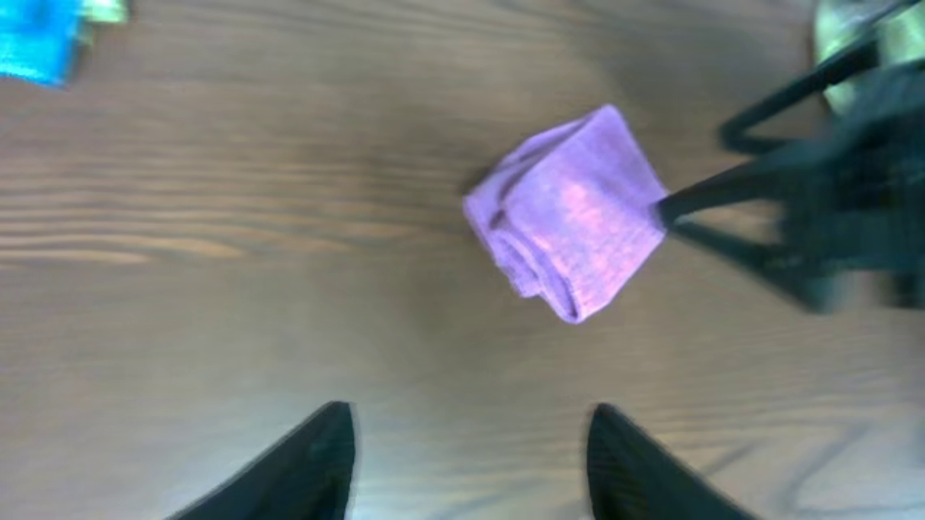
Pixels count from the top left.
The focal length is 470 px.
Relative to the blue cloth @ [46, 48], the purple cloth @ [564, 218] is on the right in the image.
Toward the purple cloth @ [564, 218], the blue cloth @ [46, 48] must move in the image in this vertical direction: down.
